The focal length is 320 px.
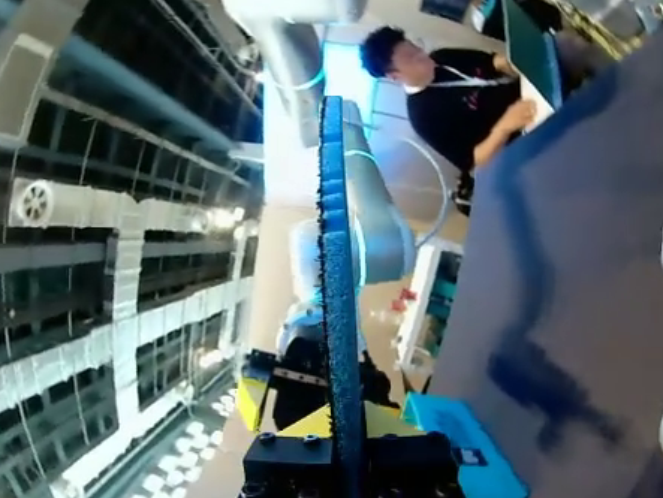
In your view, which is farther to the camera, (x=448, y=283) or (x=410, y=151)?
(x=410, y=151)

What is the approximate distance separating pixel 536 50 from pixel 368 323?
2201mm

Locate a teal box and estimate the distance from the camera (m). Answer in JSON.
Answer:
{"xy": [467, 467], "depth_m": 0.356}

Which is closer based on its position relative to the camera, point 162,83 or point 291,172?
point 291,172

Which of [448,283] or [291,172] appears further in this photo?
[291,172]

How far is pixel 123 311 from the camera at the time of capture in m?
4.405

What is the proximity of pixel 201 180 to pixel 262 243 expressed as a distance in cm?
461.6

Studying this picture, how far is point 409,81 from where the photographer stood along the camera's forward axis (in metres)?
1.081

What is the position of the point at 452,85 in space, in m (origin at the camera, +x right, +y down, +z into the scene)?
(0.470, -0.672, 1.089)

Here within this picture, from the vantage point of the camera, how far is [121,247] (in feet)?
14.067

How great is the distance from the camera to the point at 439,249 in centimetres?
169.3

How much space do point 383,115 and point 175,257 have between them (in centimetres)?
559.3

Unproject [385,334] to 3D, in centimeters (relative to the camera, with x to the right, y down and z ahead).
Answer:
(43.2, 68.5, 246.0)

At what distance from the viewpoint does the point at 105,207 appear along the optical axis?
3.855 m

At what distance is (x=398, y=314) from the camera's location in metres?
2.076

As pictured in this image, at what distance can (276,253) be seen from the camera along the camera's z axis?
249.4 cm

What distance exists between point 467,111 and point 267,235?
178.1cm

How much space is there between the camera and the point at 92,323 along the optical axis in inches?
154.78
